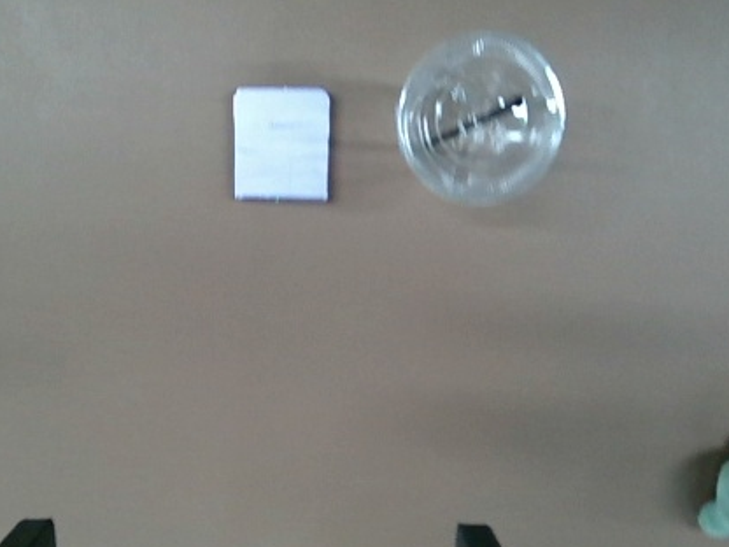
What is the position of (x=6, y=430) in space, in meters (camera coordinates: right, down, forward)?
(-0.317, 0.139, 0.569)

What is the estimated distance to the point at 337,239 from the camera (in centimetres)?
55.7

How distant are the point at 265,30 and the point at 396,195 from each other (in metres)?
0.17

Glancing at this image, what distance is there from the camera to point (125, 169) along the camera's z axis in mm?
538

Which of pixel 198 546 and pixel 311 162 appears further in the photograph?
pixel 198 546

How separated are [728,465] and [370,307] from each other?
33.1 centimetres

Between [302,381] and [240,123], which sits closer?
[240,123]

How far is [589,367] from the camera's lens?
58.6cm

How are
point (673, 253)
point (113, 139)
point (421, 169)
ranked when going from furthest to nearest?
point (673, 253), point (113, 139), point (421, 169)

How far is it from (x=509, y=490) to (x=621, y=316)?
178mm

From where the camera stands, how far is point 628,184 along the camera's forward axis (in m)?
0.56

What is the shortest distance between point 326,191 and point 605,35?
245mm

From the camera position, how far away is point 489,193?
1.418 ft

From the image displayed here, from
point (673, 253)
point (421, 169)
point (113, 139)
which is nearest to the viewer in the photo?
point (421, 169)

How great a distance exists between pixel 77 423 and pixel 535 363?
0.40 m

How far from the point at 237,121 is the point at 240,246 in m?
0.10

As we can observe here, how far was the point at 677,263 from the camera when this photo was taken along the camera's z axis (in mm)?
575

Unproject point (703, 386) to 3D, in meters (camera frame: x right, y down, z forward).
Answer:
(0.285, 0.096, 0.593)

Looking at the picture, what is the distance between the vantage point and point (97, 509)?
1.922ft

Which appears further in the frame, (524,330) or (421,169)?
(524,330)

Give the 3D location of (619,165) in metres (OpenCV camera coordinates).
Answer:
(0.201, -0.085, 0.559)

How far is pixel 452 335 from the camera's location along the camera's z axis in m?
0.57

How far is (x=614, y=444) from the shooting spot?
59.9cm
